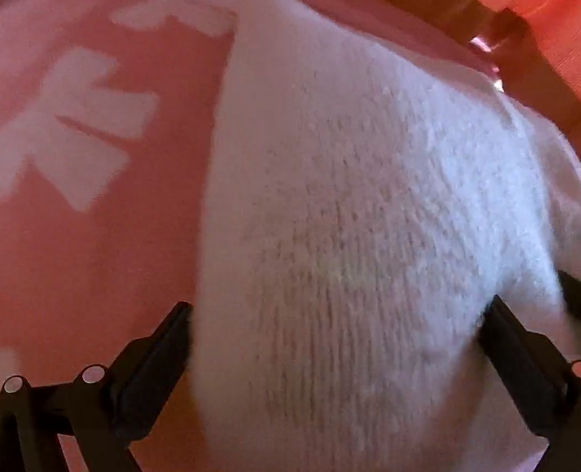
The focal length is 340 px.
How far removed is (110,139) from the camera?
0.142 metres

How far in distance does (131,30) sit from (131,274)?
162mm

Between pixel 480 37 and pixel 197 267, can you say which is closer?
pixel 197 267

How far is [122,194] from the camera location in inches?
5.31

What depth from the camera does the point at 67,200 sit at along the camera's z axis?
12.4 centimetres

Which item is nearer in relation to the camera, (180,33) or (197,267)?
(197,267)

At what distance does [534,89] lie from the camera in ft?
0.899

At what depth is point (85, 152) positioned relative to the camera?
5.32 inches

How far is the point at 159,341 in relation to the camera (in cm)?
8.9

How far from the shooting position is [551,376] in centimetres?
5.9

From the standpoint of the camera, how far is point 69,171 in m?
0.129

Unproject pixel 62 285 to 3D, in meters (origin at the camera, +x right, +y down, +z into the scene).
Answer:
(-0.092, 0.022, 0.111)

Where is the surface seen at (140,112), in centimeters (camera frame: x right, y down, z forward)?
(-7.9, -6.1, 15.3)

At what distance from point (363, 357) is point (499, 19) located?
37.0 centimetres

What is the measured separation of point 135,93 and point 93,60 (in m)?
0.044

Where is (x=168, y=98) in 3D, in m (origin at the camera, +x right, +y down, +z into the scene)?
(-0.068, -0.072, 0.162)

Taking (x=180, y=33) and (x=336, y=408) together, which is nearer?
(x=336, y=408)

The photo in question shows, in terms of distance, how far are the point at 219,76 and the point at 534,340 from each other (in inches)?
7.84

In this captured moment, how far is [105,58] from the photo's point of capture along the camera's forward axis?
15.9 centimetres

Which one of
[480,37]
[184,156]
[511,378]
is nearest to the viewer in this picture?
[511,378]

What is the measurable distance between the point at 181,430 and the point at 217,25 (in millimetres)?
237

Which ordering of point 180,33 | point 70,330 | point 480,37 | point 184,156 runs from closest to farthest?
1. point 70,330
2. point 184,156
3. point 180,33
4. point 480,37
